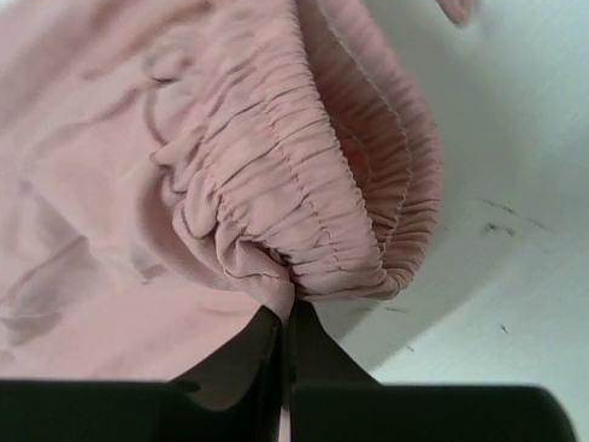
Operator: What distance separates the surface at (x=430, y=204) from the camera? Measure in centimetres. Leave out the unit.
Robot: 14.7
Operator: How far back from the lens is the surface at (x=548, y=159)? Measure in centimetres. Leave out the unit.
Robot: 19.7
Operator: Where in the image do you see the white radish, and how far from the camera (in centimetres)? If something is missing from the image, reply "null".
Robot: null
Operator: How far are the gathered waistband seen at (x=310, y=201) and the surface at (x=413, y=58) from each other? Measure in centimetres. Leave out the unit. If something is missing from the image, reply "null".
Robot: 11.3
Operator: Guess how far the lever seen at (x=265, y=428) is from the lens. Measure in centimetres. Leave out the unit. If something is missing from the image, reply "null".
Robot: null
